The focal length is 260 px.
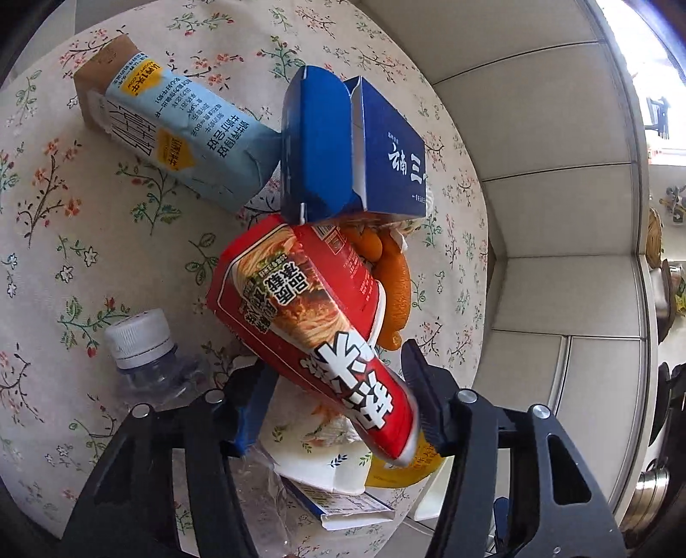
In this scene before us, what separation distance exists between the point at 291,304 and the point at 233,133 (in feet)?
0.240

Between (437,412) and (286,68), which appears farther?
(286,68)

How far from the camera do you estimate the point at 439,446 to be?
62mm

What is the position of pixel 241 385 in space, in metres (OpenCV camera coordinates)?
(-0.034, 0.035, 0.080)

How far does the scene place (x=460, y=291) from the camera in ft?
0.978

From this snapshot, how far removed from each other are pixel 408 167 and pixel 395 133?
0.068 ft

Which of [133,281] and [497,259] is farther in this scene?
[497,259]

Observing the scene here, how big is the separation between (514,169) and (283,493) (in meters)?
1.033

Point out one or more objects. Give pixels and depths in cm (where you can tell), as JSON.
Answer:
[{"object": "white cup", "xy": [317, 455], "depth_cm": 13.1}, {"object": "red box", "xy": [309, 326], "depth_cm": 7.1}, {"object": "blue box", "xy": [352, 146]}]

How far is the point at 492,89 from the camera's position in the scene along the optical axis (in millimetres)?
554

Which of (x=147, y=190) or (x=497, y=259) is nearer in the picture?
(x=147, y=190)

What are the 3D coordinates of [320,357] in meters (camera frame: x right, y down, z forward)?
(-0.006, 0.021, 0.069)

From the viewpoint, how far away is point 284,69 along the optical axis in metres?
0.144

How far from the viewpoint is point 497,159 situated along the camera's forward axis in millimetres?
745

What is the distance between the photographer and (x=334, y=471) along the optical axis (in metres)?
0.130

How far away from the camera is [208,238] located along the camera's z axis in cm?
13.4

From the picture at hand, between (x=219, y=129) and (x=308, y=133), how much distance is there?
44 millimetres

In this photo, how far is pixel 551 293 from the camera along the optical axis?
788 mm
